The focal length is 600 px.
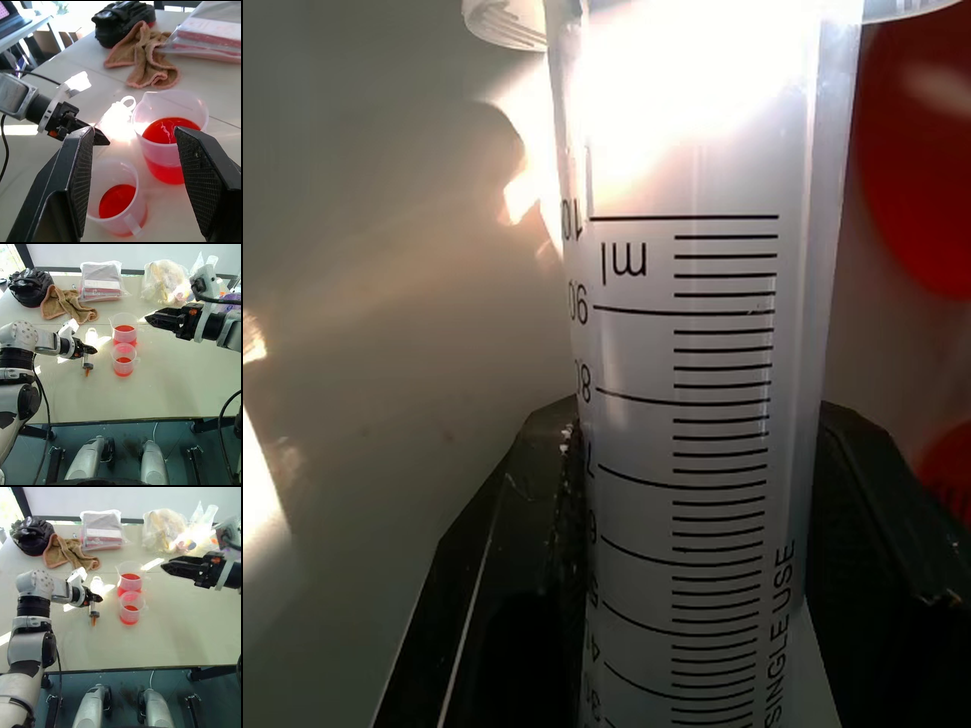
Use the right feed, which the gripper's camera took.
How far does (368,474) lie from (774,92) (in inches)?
2.89

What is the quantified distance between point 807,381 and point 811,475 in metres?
0.013

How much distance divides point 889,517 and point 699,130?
4.6cm

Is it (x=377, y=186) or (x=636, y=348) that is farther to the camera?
(x=377, y=186)

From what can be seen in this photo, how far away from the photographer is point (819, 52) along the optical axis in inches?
2.59

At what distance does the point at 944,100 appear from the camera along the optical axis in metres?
0.125

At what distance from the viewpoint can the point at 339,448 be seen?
87 millimetres

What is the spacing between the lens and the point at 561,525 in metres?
0.066

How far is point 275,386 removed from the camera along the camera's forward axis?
8.4 cm

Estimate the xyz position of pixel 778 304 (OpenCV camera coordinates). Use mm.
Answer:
(19, -7, 68)

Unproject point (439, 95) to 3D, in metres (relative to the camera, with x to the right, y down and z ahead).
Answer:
(-0.026, -0.042, 0.095)

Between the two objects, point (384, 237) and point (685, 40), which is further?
point (384, 237)

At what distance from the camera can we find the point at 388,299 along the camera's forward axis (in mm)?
91

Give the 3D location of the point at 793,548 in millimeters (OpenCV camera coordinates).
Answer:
(24, 24, 77)

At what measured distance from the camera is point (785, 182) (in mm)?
67

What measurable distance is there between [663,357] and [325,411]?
0.166 feet

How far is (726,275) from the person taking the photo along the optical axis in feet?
0.217

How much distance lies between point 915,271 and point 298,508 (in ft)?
0.461

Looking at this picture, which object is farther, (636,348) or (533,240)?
(533,240)

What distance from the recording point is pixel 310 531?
8.6 centimetres

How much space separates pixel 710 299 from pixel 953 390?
144mm
